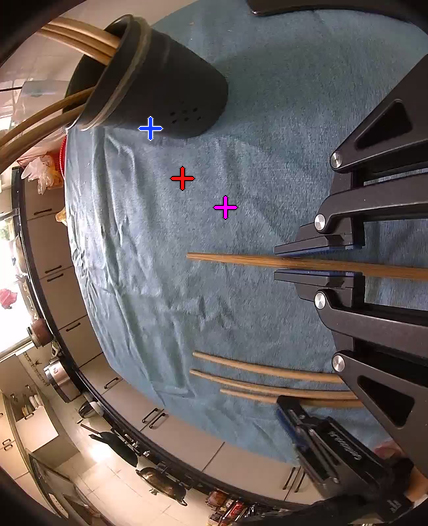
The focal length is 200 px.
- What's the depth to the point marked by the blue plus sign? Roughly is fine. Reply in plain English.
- It's 11cm away.
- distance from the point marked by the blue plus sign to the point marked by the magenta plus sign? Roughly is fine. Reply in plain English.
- 8cm
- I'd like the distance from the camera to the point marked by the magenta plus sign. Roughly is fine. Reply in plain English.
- Around 15cm.
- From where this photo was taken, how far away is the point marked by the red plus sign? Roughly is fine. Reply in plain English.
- About 16cm from the camera.
